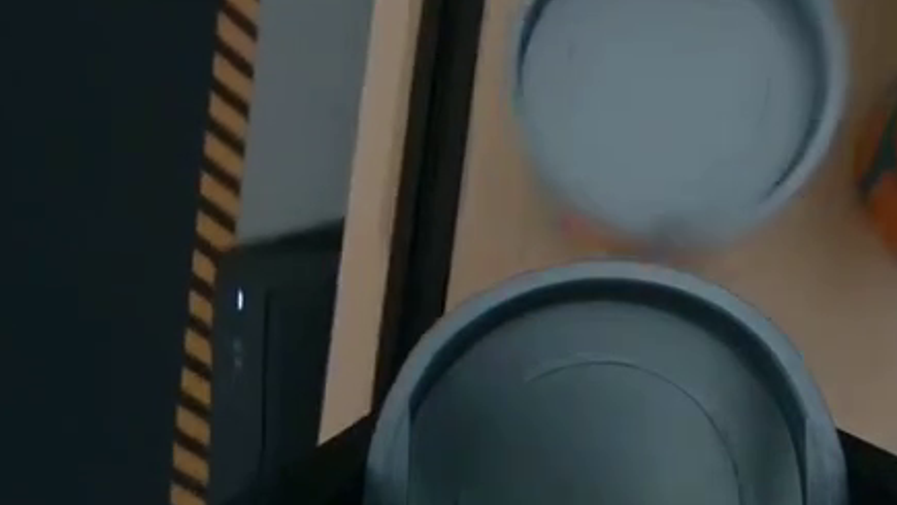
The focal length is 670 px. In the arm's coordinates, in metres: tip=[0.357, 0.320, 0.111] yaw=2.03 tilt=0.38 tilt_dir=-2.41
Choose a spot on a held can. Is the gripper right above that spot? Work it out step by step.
Held can: at (590, 479)
Going straight down, the gripper lands at: (606, 448)
Error right in the image ≈ -0.003 m
Error up in the image ≈ -0.001 m
Image right, in the arm's axes = (cos(yaw), sin(yaw)) = (cos(2.03), sin(2.03)) = (-0.443, 0.896)
Image up, in the arm's axes = (-sin(yaw), cos(yaw)) = (-0.896, -0.443)
Move = error right × image right + error up × image up = -0.003 × (-0.443, 0.896) + (-0.001) × (-0.896, -0.443) = (0.002, -0.002) m
Target = tip + move = (0.357, 0.320) + (0.002, -0.002) = (0.359, 0.318) m
Distance to move = √(0.002² + (-0.002)²) = 0.003 m
Lined up (within 0.02 m)? 0.003 < 0.02, so yes
